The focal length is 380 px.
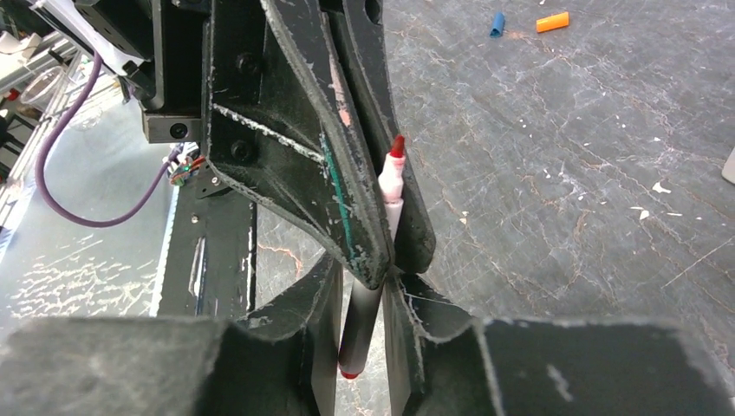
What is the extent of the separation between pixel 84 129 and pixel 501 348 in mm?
899

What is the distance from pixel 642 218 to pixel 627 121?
0.092 meters

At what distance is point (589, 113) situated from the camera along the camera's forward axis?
0.327m

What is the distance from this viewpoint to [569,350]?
0.032 m

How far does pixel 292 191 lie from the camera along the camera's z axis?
12.3 centimetres

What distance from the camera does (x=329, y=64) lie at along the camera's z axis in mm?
100

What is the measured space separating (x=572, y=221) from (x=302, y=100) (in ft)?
0.828

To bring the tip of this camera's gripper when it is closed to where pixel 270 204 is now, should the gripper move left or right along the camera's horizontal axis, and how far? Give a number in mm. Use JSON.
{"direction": "left", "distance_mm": 29}

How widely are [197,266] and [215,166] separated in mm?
316

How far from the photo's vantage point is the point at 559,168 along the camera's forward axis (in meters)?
0.311

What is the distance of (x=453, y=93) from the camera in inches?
15.79

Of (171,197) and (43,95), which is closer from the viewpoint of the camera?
(171,197)

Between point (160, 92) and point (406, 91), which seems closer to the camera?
point (160, 92)

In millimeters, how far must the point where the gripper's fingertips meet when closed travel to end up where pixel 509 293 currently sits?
171

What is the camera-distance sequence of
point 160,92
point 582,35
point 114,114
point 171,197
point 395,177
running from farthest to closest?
point 114,114 → point 171,197 → point 582,35 → point 160,92 → point 395,177

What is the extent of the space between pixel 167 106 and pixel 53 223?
617mm

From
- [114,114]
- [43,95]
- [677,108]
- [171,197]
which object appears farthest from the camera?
[43,95]

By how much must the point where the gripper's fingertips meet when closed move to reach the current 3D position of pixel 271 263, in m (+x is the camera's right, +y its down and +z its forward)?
(-0.092, 0.037, 0.225)

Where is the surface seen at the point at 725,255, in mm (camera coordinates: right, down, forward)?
(230, 29, 237)

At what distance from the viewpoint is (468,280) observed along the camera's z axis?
0.292m

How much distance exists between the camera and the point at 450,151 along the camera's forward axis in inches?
14.29

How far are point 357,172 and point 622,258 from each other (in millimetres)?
247

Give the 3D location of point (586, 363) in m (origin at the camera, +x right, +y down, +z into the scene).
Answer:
(0.019, 0.013, 0.032)

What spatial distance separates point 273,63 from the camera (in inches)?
4.58

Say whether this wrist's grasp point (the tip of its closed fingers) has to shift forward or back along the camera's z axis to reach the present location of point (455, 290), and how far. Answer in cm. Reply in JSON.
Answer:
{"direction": "forward", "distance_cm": 14.2}

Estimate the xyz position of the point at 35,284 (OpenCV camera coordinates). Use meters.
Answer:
(-0.452, 0.103, 0.508)

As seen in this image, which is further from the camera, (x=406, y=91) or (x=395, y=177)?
(x=406, y=91)
